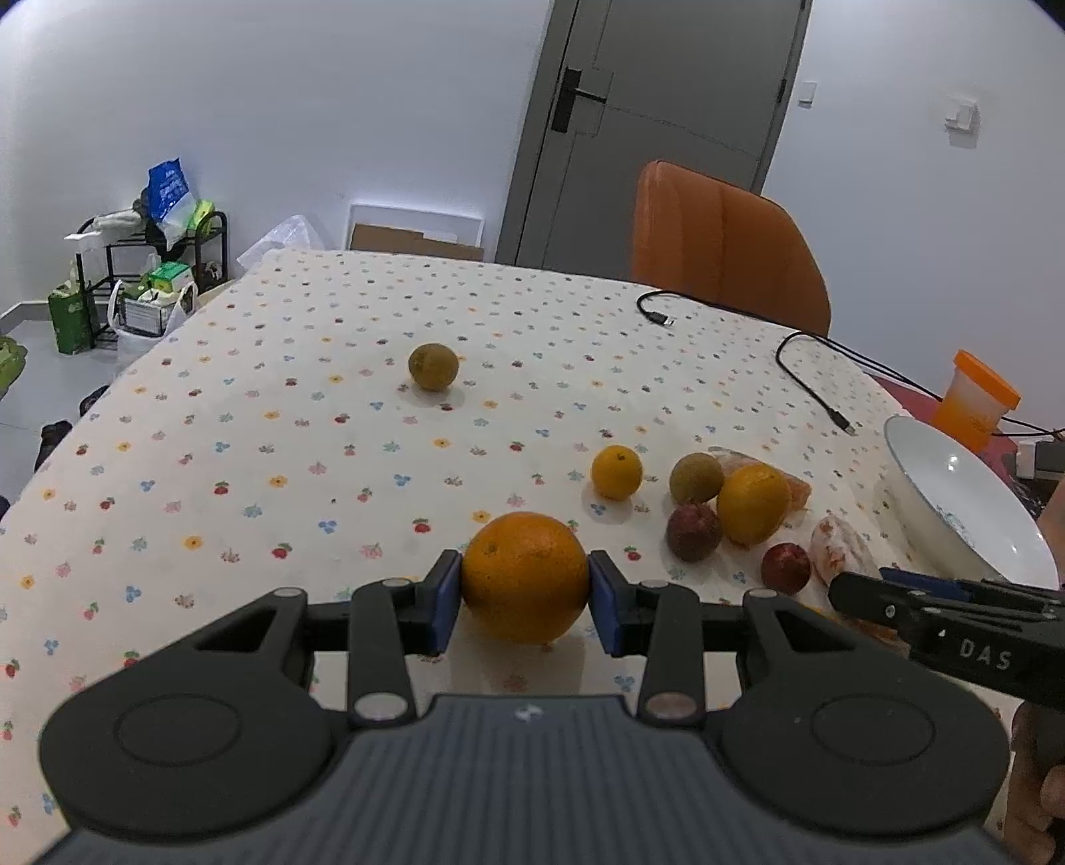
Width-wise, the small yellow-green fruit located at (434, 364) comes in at 0.026 m.
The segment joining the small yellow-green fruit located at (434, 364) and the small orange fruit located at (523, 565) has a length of 0.161 m.
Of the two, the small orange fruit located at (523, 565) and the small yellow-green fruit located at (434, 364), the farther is the small yellow-green fruit.
